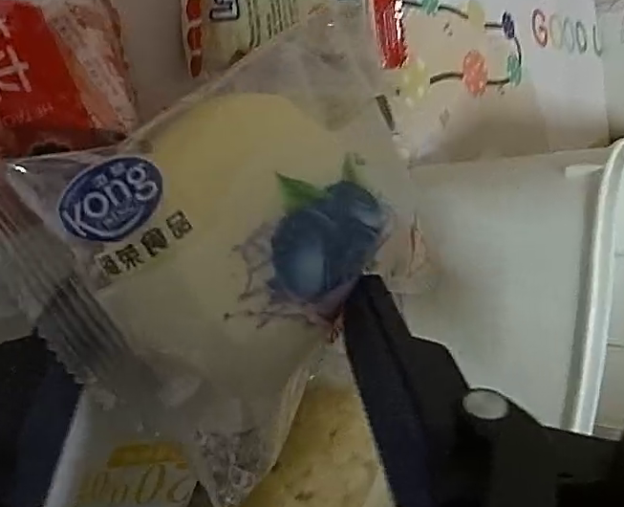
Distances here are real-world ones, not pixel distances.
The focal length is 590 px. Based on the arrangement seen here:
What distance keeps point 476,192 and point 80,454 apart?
127 millimetres

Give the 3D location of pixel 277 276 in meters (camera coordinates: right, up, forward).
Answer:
(-0.006, -0.004, 0.099)

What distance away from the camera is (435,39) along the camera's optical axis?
22.4 centimetres

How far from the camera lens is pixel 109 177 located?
89 mm

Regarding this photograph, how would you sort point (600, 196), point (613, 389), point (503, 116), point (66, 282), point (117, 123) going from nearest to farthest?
point (66, 282)
point (117, 123)
point (600, 196)
point (503, 116)
point (613, 389)

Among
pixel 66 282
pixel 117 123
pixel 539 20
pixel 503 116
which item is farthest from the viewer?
pixel 539 20

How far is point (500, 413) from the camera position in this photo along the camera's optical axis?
0.08 metres

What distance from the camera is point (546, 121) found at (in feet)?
0.97

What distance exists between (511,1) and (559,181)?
162 mm

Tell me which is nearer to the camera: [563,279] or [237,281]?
[237,281]

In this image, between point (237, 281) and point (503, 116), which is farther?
point (503, 116)

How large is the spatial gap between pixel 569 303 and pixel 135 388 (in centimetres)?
11.1

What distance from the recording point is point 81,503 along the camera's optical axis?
4.23 inches

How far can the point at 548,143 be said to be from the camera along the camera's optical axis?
30.0 cm

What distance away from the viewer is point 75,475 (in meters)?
0.10

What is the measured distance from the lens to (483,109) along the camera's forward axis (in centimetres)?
25.1

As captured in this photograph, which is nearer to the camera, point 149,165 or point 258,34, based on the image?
point 149,165

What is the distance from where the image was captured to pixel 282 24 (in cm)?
15.5

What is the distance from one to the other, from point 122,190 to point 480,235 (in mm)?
113

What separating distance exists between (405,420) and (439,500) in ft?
0.05

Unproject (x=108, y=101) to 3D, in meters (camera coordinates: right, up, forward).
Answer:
(-0.040, 0.029, 0.109)

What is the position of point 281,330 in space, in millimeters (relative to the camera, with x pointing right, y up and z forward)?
(-5, -13, 100)

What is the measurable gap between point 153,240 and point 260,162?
0.076 feet
